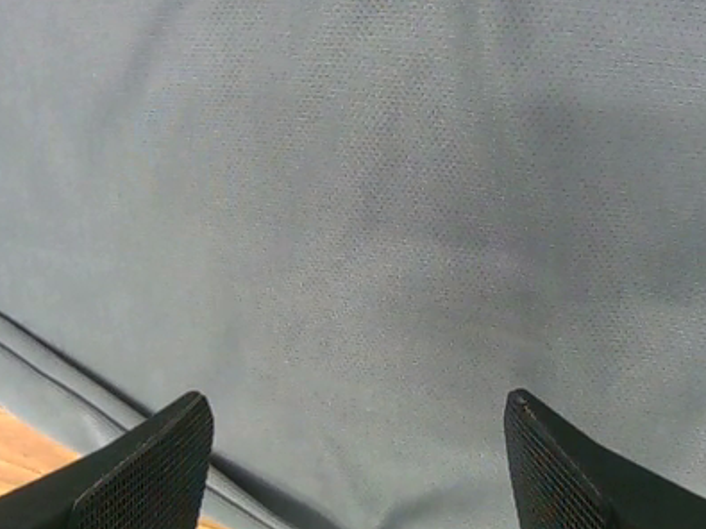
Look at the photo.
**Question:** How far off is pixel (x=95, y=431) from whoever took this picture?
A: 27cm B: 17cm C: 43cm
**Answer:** A

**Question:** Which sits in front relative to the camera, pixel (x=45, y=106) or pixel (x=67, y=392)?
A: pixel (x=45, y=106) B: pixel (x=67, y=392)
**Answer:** A

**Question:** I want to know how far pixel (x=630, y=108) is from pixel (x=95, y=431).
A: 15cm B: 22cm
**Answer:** B

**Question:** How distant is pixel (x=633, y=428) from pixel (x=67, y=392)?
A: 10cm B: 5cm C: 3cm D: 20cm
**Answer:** D

